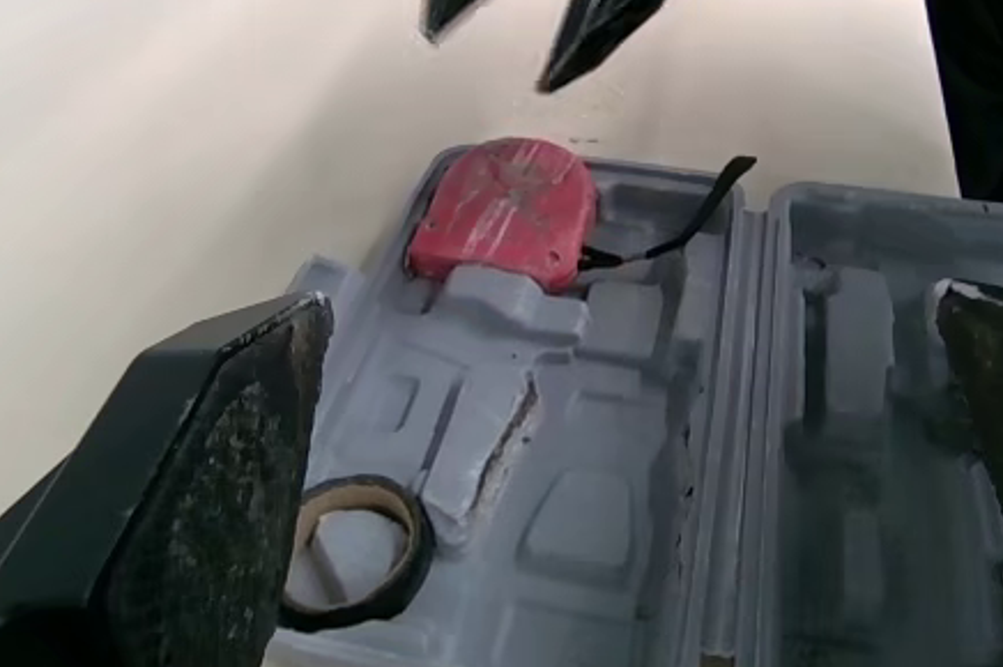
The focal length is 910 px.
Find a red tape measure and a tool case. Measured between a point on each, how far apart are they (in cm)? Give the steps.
Red tape measure: pixel (498, 203), depth ≈ 32.4 cm
Tool case: pixel (573, 527), depth ≈ 23.7 cm
Offset in the image plane ≈ 9.0 cm
Depth offset = 32.4 − 23.7 = 8.7 cm
Total distance = √(offset in the image plane² + depth offset²) = √(9.0² + 8.7²) = 12.5 cm
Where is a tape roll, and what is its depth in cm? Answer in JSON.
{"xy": [355, 550], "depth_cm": 23.0}
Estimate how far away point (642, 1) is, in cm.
24.6
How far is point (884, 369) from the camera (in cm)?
26.8
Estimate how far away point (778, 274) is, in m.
0.295
